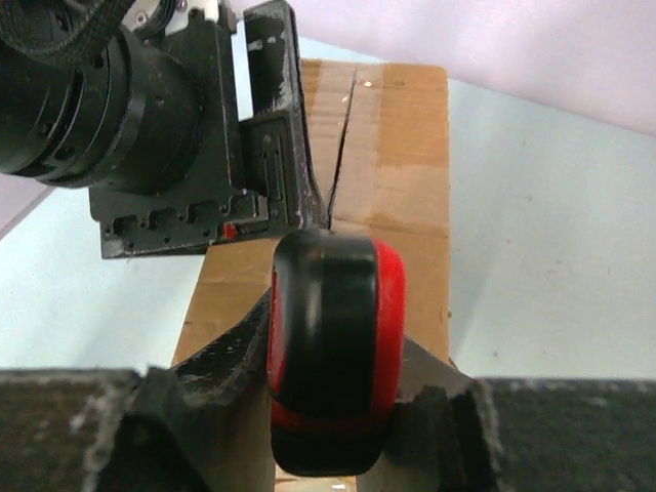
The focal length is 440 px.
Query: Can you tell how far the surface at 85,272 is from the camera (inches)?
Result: Close to 19.0 in.
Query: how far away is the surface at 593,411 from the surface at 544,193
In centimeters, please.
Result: About 56.2 cm apart.
